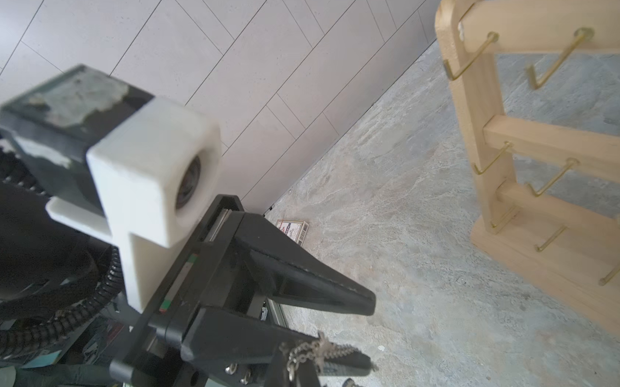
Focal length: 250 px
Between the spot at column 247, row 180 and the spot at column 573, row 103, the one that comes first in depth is the spot at column 573, row 103.
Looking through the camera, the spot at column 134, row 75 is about 504 millimetres away.
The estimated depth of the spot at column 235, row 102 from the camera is 603 millimetres.
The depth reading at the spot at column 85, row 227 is 79 millimetres.
